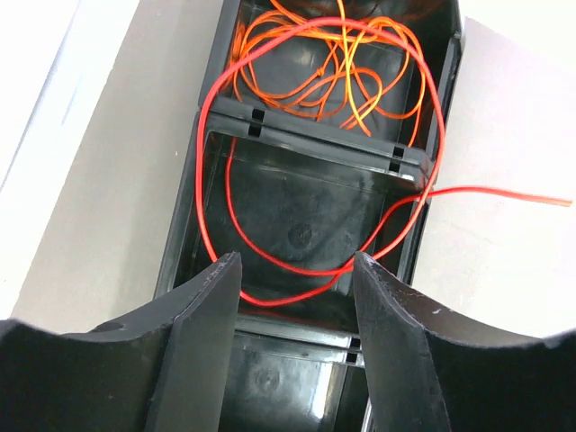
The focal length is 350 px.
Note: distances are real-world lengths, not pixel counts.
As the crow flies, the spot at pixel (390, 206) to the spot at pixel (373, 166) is 8 cm.
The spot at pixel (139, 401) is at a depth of 6 cm.
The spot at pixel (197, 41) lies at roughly 28 cm from the camera.
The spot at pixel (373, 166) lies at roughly 22 cm from the camera.
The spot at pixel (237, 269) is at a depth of 14 cm.
